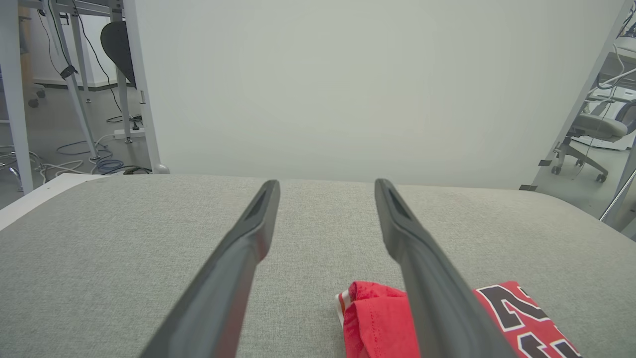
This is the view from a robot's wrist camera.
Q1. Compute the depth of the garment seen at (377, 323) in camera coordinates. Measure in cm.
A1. 18.8 centimeters

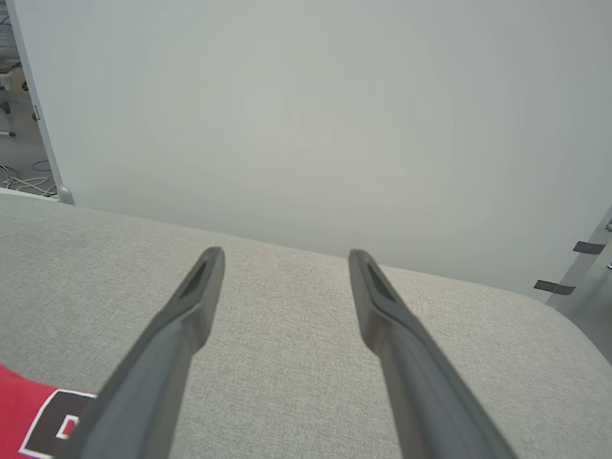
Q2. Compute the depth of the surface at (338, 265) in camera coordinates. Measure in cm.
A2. 45.8 centimeters

